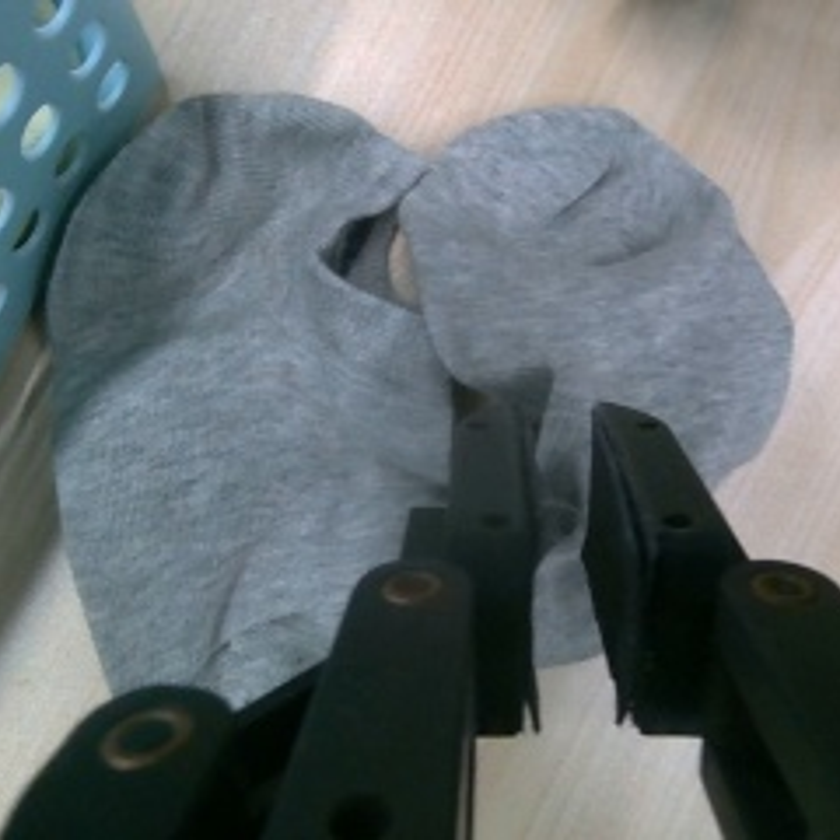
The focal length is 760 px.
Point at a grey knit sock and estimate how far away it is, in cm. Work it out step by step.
Position in the image: (253, 397)
Edges: (57, 407), (445, 389)
Size in the image = sqrt((445 - 57)**2 + (407 - 389)**2) = 388 px
Real size ~ 7.2 cm
Distance = focal length * real size / size in the image = 760 * 7.2 / 388 = 14.1 cm
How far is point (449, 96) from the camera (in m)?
0.17
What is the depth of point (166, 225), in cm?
13.9
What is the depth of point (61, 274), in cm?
13.8
